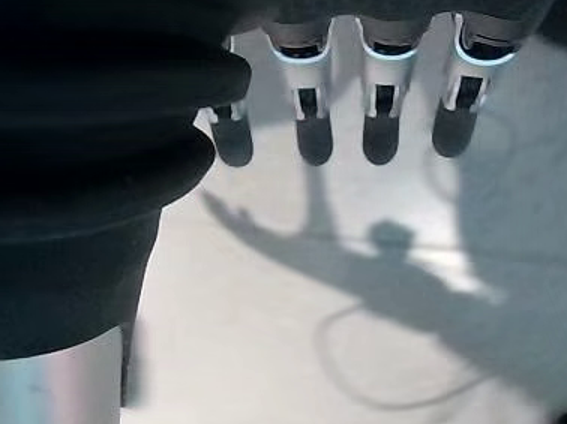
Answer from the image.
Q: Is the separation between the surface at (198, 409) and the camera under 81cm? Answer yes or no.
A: Yes
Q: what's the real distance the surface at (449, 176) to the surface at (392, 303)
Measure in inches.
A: Around 4.7in
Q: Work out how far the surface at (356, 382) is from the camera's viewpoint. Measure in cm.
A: Around 42.6cm
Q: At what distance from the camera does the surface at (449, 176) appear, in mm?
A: Around 382mm
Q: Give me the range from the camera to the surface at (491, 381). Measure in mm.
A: Around 393mm
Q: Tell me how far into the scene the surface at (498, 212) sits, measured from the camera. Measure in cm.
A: Around 37.5cm
